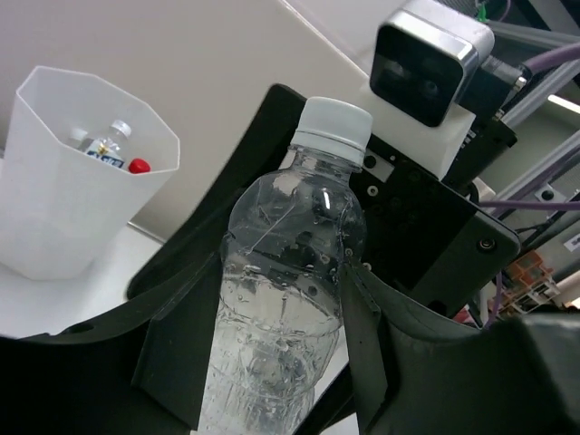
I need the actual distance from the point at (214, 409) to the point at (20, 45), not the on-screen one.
Best guess: 795 mm.

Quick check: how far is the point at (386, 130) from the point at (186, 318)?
Around 127 mm, point to point.

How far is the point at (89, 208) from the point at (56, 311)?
About 203 mm, straight-line.

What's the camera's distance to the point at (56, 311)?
Close to 561 mm.

